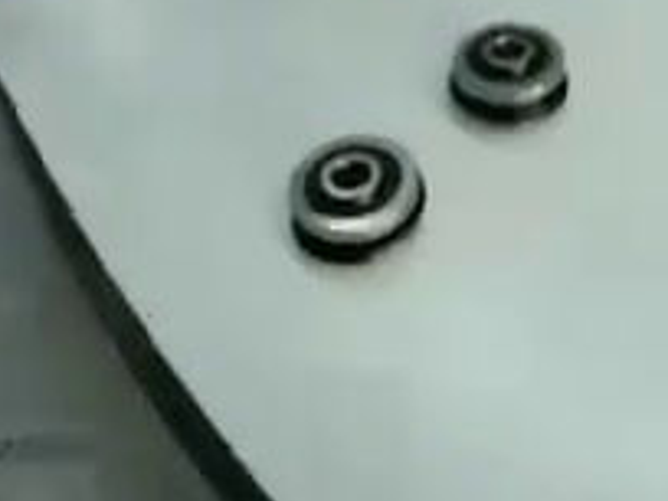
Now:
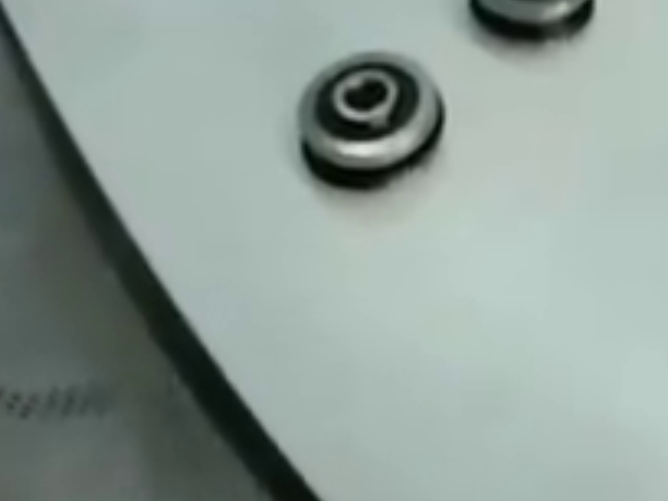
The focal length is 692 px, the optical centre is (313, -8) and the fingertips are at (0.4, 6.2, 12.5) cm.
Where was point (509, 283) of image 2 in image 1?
[492, 349]
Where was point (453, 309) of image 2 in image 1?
[439, 375]
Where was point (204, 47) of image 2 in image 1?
[196, 129]
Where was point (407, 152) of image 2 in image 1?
[391, 228]
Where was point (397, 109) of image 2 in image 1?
[381, 188]
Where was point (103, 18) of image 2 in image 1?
[99, 99]
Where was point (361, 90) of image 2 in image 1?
[347, 170]
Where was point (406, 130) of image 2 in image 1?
[389, 207]
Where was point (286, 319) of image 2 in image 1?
[280, 386]
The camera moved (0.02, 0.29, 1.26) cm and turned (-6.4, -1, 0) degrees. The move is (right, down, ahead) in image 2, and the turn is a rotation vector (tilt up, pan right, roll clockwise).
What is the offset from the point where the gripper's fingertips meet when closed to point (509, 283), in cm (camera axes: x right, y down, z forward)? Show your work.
Match in image 1: (492, 349)
Lens distortion: too large to triangulate
Estimated depth ≈ 16.8 cm
Right of the camera ≈ 5.2 cm
Down from the camera ≈ 7.8 cm
From the fingertips = (right, down, depth) - fingertips = (5.2, 7.8, 16.8) - (0.4, 6.2, 12.5) = (4.8, 1.6, 4.3) cm
Between the fingers? no
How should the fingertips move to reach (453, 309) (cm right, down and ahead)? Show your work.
Match in image 1: (439, 375)
Lens distortion: too large to triangulate
Estimated depth ≈ 16.6 cm
Right of the camera ≈ 3.7 cm
Down from the camera ≈ 8.3 cm
From the fingertips = (right, down, depth) - fingertips = (3.7, 8.3, 16.6) - (0.4, 6.2, 12.5) = (3.3, 2.1, 4.1) cm
Between the fingers? no
